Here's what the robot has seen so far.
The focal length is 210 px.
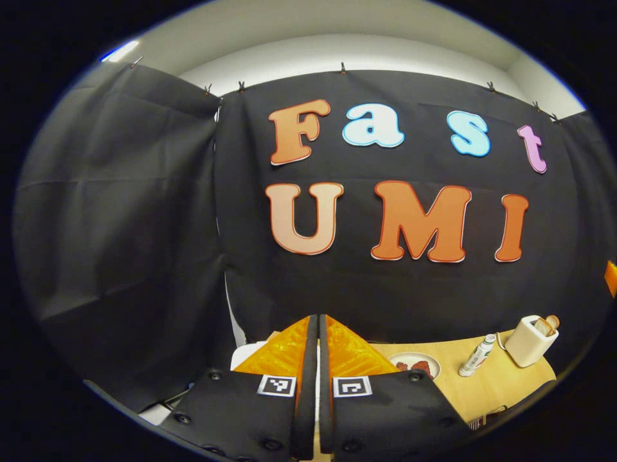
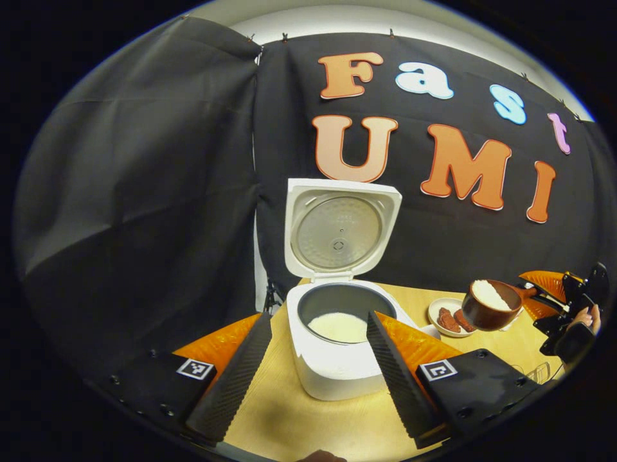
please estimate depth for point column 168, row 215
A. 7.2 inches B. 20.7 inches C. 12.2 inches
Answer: B
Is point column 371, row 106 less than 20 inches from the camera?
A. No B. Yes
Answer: A
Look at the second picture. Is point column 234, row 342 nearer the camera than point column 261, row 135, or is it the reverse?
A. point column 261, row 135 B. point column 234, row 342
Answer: B
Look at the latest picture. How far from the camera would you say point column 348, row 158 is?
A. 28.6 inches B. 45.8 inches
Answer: A
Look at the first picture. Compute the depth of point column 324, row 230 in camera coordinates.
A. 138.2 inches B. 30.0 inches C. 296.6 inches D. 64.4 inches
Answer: B
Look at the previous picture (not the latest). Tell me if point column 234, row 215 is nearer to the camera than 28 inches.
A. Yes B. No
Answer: B
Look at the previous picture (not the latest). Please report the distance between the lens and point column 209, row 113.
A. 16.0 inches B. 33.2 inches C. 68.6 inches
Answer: B
